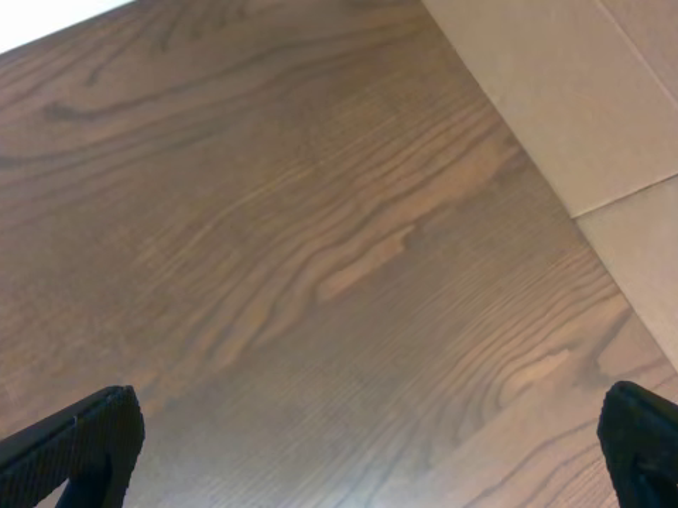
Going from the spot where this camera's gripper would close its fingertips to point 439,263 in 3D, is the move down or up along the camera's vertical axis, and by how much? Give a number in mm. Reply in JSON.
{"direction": "up", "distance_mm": 25}

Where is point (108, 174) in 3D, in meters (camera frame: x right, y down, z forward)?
(-0.209, -0.072, 0.424)

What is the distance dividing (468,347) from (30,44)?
1.643ft

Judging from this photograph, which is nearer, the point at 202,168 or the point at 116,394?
the point at 116,394

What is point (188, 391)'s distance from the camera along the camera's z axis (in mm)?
399

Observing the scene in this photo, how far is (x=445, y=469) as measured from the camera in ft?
1.357

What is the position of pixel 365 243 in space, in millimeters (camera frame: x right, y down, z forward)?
(26, -10, 443)

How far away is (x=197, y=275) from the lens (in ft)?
1.370

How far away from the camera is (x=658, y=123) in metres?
0.369

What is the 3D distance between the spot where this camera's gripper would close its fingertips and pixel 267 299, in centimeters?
33.4

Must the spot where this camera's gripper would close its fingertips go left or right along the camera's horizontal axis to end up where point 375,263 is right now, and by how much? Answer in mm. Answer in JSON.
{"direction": "right", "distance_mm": 31}

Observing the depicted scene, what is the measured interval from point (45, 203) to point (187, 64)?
18.3 centimetres

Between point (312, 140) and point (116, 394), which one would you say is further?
point (312, 140)

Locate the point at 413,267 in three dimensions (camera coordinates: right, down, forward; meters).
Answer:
(0.073, 0.013, 0.445)

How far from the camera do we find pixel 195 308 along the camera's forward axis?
0.412m

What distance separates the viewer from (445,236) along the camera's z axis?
45.5cm

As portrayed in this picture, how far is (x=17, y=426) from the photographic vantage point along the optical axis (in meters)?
0.378

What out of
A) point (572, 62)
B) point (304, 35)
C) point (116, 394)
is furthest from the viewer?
point (304, 35)

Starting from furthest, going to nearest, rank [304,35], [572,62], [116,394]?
[304,35]
[572,62]
[116,394]

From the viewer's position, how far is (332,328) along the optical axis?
424 millimetres

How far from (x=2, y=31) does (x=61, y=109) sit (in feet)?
0.247

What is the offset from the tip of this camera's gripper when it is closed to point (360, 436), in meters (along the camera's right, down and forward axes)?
(0.015, 0.129, 0.315)

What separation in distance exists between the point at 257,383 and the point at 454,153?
0.980 ft

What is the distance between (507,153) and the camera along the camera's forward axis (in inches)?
18.97

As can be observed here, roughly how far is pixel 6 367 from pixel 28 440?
15.52 inches

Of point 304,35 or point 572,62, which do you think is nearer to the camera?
point 572,62

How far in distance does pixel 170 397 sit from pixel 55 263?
15.2 cm
